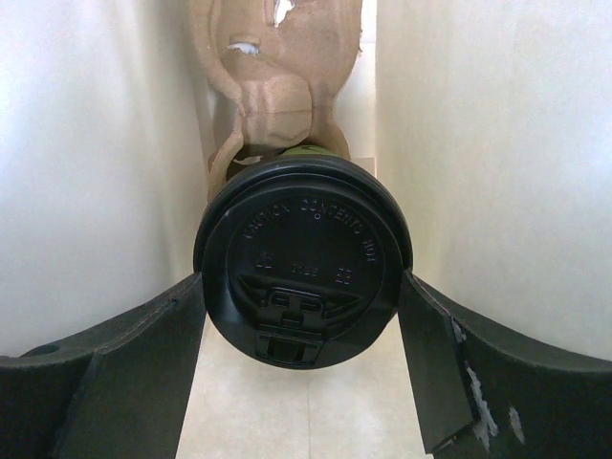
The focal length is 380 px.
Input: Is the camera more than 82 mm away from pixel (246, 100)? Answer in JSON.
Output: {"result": true}
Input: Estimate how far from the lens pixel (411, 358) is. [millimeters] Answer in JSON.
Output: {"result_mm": 128}
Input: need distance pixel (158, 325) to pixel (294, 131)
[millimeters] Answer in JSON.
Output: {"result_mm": 142}
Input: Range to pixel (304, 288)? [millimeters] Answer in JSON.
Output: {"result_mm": 145}
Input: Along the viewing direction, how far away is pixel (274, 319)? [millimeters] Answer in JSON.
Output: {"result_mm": 149}
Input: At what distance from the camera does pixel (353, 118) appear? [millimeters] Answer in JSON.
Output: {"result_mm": 262}
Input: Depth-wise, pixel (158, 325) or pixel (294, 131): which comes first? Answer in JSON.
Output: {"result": "pixel (158, 325)"}
